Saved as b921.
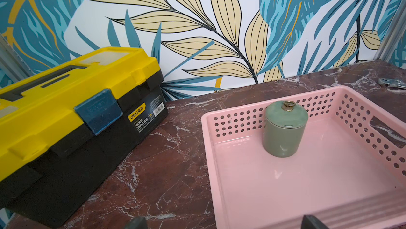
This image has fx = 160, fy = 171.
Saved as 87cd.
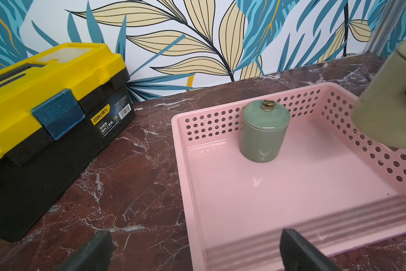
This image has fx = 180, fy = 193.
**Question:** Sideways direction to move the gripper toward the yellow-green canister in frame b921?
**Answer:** right

